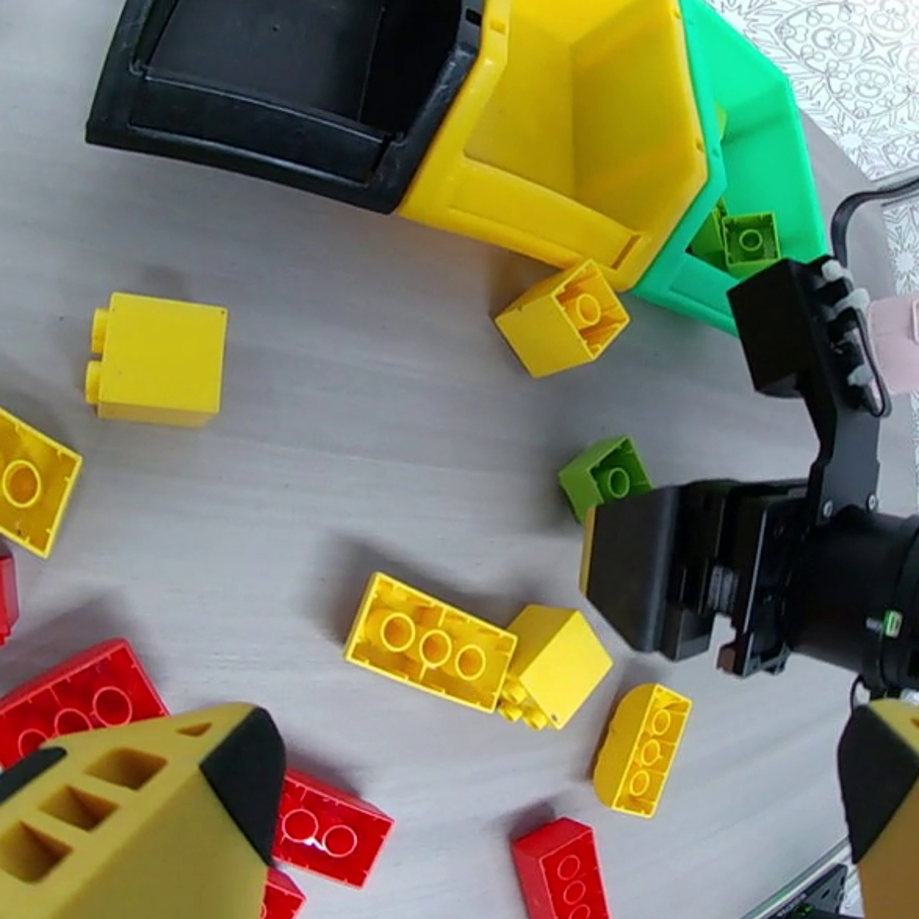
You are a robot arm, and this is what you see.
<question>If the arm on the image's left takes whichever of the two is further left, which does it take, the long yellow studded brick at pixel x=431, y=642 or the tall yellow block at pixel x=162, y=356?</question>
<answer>the tall yellow block</answer>
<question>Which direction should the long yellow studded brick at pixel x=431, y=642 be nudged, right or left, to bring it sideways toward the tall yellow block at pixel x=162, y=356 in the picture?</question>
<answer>left</answer>
